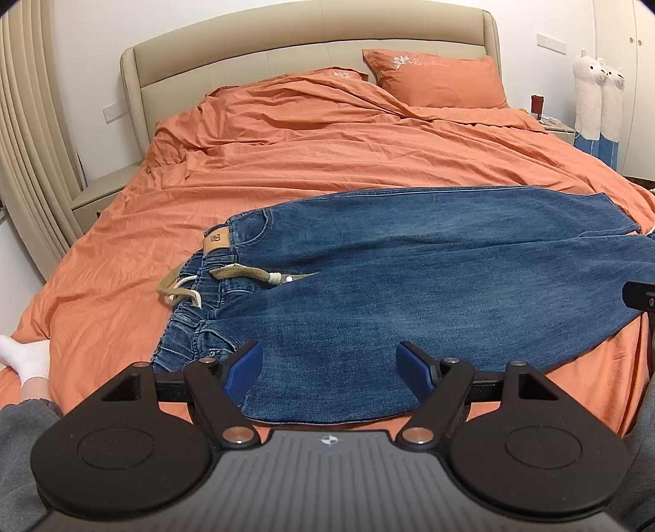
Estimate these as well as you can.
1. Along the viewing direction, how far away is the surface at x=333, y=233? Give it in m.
The camera is 0.50 m from the surface at x=333, y=233.
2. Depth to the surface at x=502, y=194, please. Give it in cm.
Depth: 57 cm.
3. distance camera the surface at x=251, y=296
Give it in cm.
Its depth is about 39 cm.
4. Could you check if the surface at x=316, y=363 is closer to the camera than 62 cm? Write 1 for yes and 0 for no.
1
